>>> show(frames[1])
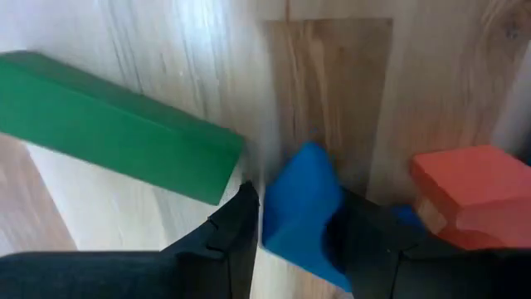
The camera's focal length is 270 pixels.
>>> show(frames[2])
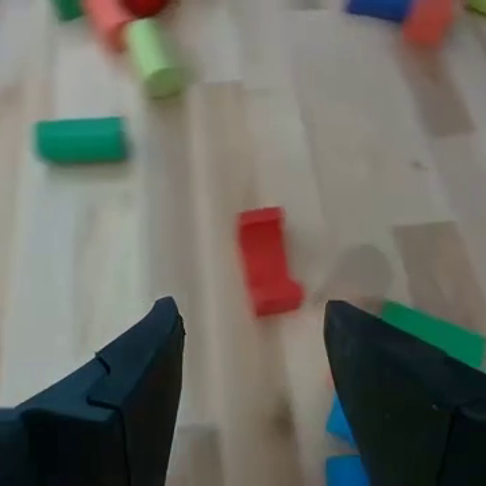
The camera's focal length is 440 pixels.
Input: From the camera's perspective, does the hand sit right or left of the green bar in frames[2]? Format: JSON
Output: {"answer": "left"}
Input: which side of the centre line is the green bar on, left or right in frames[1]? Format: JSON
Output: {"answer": "left"}
